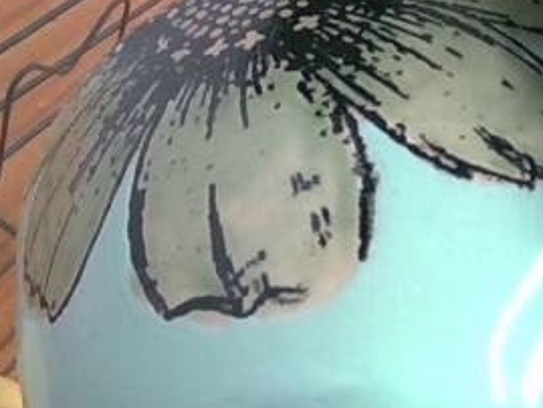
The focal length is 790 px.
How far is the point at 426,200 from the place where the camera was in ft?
0.27

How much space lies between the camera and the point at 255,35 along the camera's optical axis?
10.1 cm

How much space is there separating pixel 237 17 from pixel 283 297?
0.04 m

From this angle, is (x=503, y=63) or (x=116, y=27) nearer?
(x=503, y=63)

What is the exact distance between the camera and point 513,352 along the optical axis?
7.8 cm

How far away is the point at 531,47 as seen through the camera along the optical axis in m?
0.10

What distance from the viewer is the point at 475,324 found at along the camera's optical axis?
0.08 meters

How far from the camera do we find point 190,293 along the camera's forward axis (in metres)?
0.09

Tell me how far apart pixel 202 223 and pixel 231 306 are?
0.01m

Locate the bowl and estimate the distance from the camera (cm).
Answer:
[342,275], 8.1 cm

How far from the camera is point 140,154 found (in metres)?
0.10

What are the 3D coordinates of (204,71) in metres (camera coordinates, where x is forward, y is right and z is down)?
(0.100, -0.008, -0.016)

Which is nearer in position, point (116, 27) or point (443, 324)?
point (443, 324)

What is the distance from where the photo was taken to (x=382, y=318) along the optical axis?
79 millimetres

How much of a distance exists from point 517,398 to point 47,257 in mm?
62

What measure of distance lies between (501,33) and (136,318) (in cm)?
5.5

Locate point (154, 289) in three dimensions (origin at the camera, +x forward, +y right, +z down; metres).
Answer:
(0.090, -0.013, 0.010)
